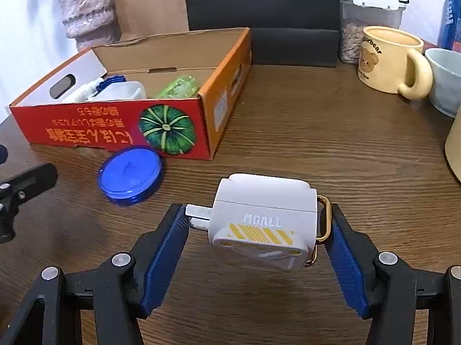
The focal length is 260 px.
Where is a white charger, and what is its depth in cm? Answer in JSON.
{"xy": [263, 226], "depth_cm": 9.6}
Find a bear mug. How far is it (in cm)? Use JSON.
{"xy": [391, 58], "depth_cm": 30.4}
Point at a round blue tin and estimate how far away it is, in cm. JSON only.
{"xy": [130, 175], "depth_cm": 21.5}
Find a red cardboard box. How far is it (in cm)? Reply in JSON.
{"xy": [97, 131], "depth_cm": 24.6}
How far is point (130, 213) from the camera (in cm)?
20.1
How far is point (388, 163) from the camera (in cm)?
22.8
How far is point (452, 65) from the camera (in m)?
0.306
